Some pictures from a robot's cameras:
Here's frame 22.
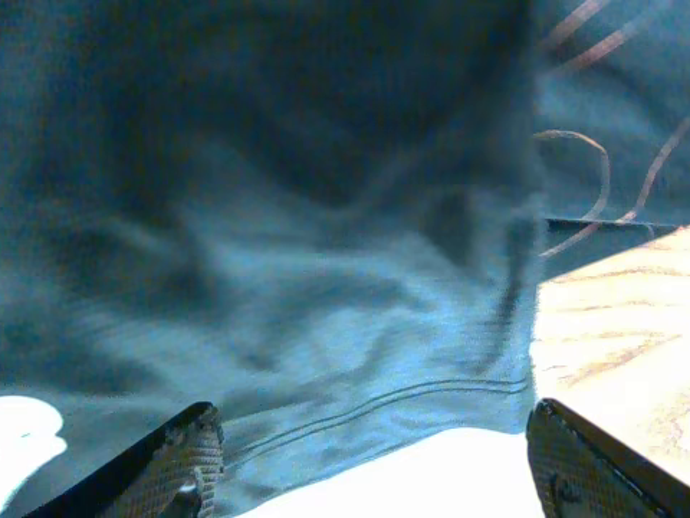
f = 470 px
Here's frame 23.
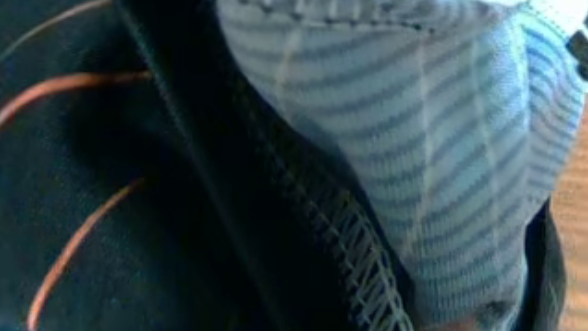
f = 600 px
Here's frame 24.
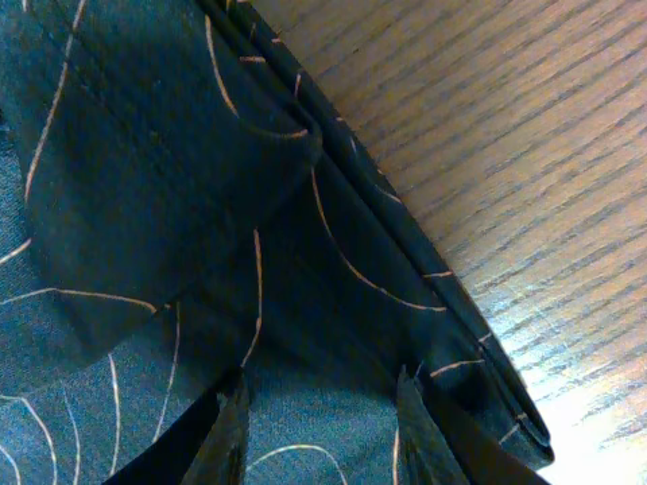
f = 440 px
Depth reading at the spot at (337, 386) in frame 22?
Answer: Approximately 141 millimetres
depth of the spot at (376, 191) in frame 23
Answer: Approximately 81 millimetres
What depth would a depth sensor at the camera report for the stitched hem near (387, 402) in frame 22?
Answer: Approximately 144 millimetres
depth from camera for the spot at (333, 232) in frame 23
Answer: Approximately 85 millimetres
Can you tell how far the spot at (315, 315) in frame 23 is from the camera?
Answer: Approximately 82 millimetres
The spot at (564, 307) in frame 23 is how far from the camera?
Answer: Approximately 246 millimetres
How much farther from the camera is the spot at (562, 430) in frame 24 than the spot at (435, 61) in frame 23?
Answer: 25 millimetres
